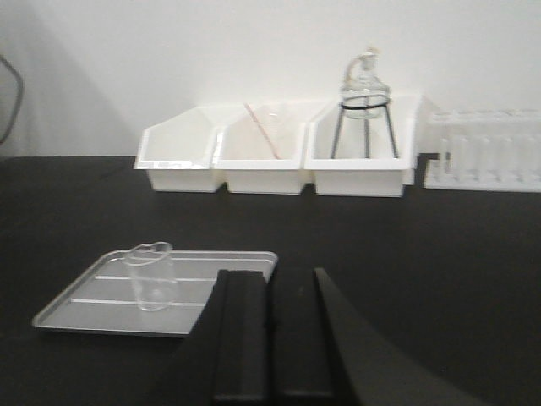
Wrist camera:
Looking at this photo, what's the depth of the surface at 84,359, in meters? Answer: It's about 0.383 m away.
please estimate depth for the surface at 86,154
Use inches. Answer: Somewhere near 43.0 in.
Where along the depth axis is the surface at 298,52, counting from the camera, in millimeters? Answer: It's about 793 mm away.
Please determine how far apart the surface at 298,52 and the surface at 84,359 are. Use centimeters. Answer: Somewhere around 62.4 cm.
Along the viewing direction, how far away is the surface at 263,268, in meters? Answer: 0.470 m from the camera.
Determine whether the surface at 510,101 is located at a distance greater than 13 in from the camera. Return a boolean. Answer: True
